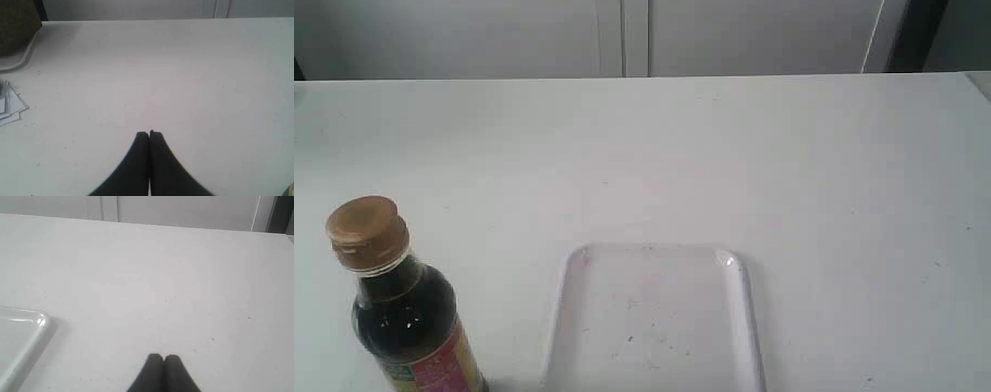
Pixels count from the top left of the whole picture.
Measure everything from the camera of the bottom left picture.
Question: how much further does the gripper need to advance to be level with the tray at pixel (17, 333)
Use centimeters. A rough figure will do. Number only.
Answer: 23

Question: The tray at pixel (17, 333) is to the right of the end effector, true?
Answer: No.

